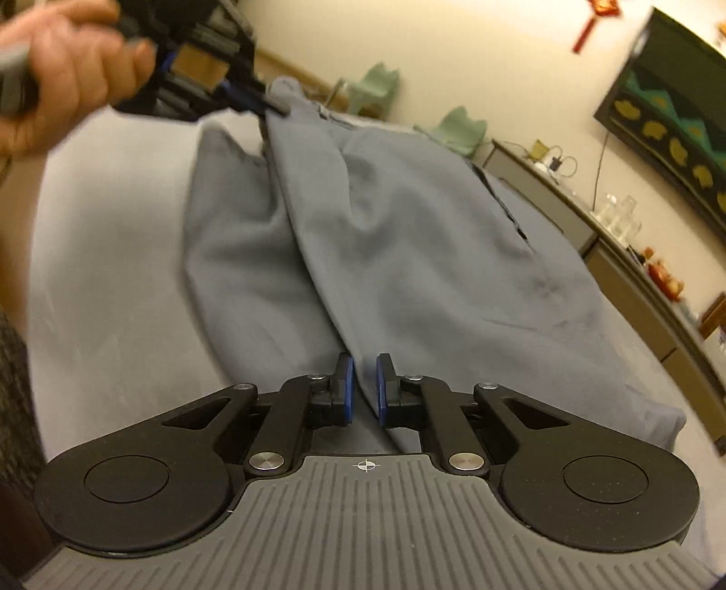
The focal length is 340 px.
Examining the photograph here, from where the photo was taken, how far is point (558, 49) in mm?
1269

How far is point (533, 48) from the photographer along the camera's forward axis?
4.446 ft

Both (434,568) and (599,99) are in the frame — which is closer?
(434,568)

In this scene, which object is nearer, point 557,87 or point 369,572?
point 369,572

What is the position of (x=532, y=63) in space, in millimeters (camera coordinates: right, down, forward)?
(900, -1288, 1396)

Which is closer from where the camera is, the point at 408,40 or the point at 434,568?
the point at 434,568

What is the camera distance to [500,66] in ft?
4.993

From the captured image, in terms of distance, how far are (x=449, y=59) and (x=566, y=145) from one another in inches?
35.76

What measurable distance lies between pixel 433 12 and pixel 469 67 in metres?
0.543

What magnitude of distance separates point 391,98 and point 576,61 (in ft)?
4.105

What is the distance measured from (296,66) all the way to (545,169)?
241.0 centimetres

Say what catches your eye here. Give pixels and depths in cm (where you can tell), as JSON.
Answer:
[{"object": "grey-blue garment", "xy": [409, 236]}, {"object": "low cabinet", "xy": [613, 254], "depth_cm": 116.7}, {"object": "light grey covered table", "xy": [105, 272]}]

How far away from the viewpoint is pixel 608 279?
118.4cm

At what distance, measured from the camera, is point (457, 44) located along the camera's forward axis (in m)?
1.635

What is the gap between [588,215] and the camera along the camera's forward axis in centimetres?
122.2

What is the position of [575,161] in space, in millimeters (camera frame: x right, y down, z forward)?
(1056, -695, 1424)

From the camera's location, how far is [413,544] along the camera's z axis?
0.043 m

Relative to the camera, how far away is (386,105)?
2037 mm
